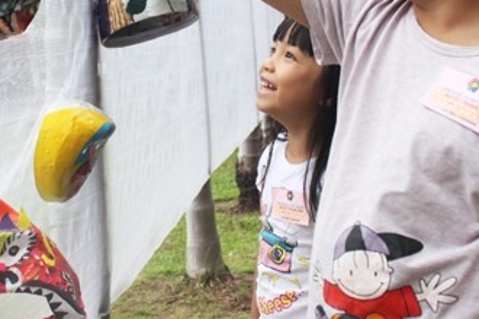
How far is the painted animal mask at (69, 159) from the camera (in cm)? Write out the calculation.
Endpoints: (94, 107), (43, 200)
Actual span: about 19.7 cm
Span in the image = sqrt((94 - 43)^2 + (200 - 107)^2) = 106 px
Focal length: about 890 px
Distance from the camera = focal length * actual span / span in the image = 890 * 19.7 / 106 = 165.4 cm
